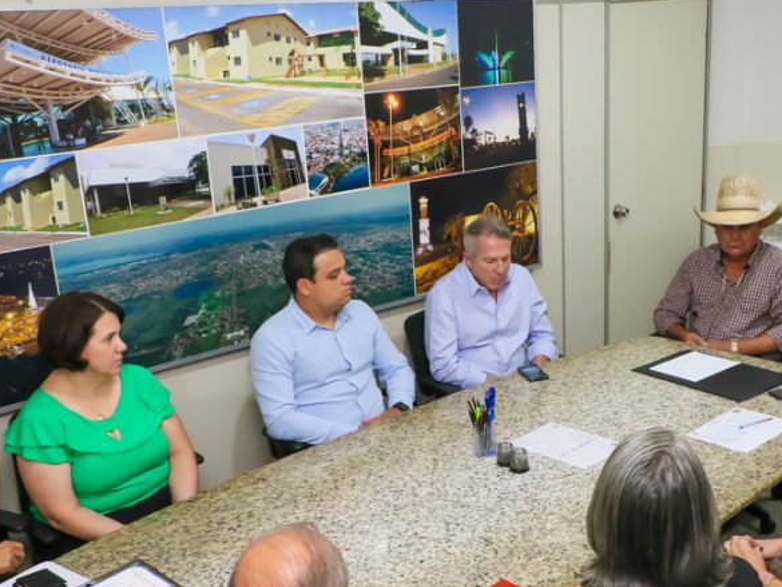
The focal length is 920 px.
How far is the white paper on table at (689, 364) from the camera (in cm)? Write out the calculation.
Edges: (650, 368), (738, 361)
True span ≈ 32.6 cm
Apparent span = √((738 - 650)² + (368 - 361)²) = 88 px
Depth = focal length · true span / apparent span = 920 · 32.6 / 88 = 340.8 cm
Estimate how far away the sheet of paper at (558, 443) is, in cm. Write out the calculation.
Edges: (522, 435), (605, 460)
True span ≈ 25.7 cm
Apparent span = √((605 - 522)² + (460 - 435)²) = 87 px
Depth = focal length · true span / apparent span = 920 · 25.7 / 87 = 271.8 cm
